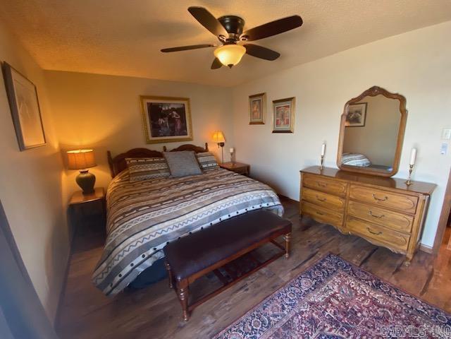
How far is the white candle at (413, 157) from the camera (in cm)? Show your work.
Edges: (414, 147), (411, 165)
Physical span ≈ 17.8 cm
Span in pixels = √((414 − 411)² + (165 − 147)²) = 18 px
Focal length ≈ 190 px
Distance = focal length × physical span / span in pixels = 190 × 17.8 / 18 = 187.9 cm
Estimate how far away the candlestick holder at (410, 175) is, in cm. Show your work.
Edges: (411, 164), (408, 185)
Physical span ≈ 22.1 cm
Span in pixels = √((411 − 408)² + (185 − 164)²) = 21 px
Distance = focal length × physical span / span in pixels = 190 × 22.1 / 21 = 200.0 cm
